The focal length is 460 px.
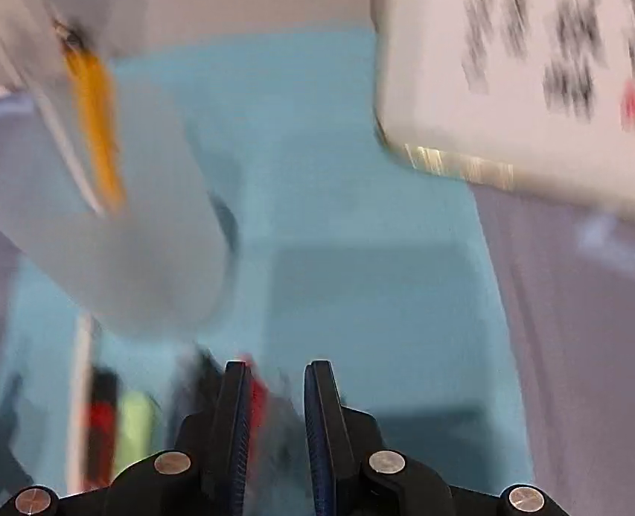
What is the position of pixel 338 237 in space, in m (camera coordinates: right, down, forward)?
(0.010, -0.009, 0.218)

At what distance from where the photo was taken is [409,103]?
219 mm

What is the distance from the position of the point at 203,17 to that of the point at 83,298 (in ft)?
1.552

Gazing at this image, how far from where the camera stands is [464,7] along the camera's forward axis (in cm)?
18.5

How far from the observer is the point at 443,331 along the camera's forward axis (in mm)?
188

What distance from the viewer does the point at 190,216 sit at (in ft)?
0.519

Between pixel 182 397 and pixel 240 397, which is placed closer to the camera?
pixel 240 397

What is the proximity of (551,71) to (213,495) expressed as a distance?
218 mm

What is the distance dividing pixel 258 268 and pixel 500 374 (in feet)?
0.387

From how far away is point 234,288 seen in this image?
0.207 m

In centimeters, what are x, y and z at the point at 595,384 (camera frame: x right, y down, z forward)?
(12.1, 5.4, 16.7)

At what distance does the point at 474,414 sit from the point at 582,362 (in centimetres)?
5.6

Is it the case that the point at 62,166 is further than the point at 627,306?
No

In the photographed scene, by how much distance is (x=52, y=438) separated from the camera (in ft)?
0.559

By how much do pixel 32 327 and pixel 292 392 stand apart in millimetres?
141

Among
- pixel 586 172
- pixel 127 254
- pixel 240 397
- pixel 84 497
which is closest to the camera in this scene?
pixel 84 497

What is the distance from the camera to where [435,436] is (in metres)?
0.164

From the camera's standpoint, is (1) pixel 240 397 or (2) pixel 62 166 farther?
(2) pixel 62 166

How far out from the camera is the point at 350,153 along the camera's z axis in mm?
247

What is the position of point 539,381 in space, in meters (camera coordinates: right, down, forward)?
(0.094, 0.051, 0.171)

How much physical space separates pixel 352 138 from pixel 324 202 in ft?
0.163

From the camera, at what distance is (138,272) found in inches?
5.64

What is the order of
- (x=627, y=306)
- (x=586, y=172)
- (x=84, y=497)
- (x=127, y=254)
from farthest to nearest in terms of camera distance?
(x=586, y=172) → (x=627, y=306) → (x=127, y=254) → (x=84, y=497)
